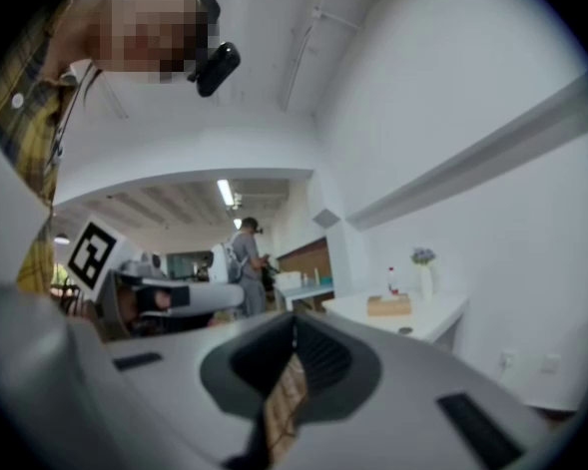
How far away from the viewer does the spot at (238, 113) sit, in m?
1.62 m from the camera.

How far away from the viewer does the spot at (372, 133) sit, in m?
0.98 m from the camera.

How far away from the viewer does the spot at (348, 106) sit, in m?
1.17 m from the camera.

How far away from the viewer does the spot at (392, 227) sit, in m?
1.10 m from the camera.

